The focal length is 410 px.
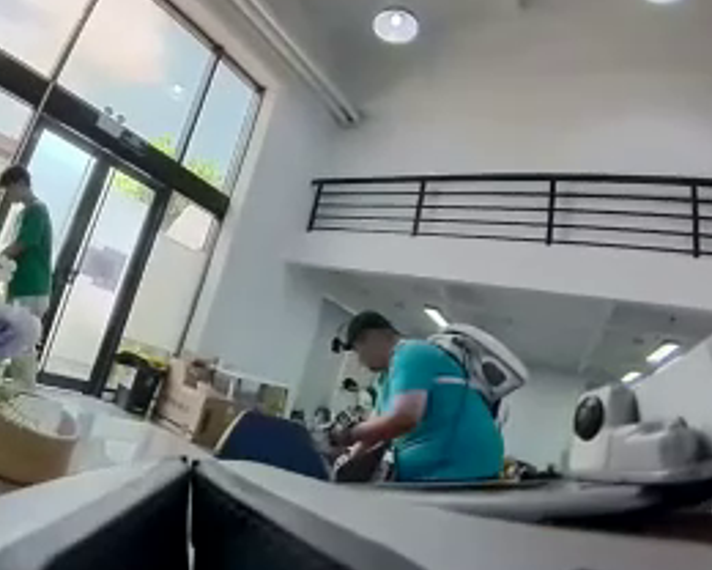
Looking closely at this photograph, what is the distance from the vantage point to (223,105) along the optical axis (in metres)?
4.958

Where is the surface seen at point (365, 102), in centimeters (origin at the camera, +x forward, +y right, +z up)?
(632.4, 27.0, 279.4)

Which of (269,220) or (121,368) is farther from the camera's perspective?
(269,220)

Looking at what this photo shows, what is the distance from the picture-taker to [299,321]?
20.559 ft

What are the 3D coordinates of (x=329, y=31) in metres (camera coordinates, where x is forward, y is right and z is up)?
(6.075, -0.168, 3.986)

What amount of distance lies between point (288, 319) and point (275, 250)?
3.484ft

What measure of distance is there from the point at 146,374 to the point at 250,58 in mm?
4173

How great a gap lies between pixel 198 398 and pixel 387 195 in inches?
141.41

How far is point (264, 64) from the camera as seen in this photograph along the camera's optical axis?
5.013 m

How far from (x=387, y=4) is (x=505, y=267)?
3947 millimetres

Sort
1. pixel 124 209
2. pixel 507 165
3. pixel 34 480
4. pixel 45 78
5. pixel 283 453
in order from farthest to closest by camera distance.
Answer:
1. pixel 507 165
2. pixel 124 209
3. pixel 45 78
4. pixel 283 453
5. pixel 34 480

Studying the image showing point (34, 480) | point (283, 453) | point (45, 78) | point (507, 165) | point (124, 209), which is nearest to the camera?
point (34, 480)

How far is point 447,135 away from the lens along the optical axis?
560.4 cm

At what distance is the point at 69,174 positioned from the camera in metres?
3.204

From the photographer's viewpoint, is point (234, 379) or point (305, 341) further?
point (305, 341)

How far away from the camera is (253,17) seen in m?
4.442

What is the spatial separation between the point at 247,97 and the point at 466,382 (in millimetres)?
4989

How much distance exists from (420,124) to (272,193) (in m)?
2.295

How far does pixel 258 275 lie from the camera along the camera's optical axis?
537.7 cm

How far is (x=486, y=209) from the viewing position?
5161 mm

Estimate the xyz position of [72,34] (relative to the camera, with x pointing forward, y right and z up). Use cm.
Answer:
(295.0, -256.6, 252.7)

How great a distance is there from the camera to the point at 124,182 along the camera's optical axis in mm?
3773

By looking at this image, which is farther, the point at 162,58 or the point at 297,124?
the point at 297,124
